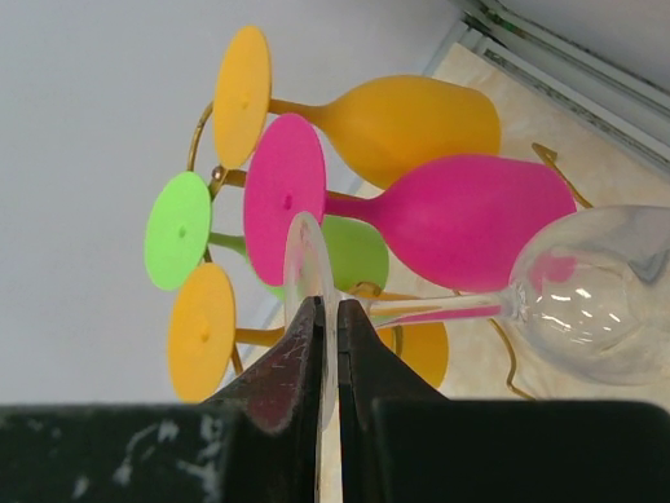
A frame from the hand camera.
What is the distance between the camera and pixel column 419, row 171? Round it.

26 centimetres

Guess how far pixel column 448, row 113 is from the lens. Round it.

30 centimetres

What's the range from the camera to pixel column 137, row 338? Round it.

78 centimetres

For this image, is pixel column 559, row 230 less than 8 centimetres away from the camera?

Nope

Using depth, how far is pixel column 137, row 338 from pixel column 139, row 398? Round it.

16 centimetres

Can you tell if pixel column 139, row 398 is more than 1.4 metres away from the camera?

Nope

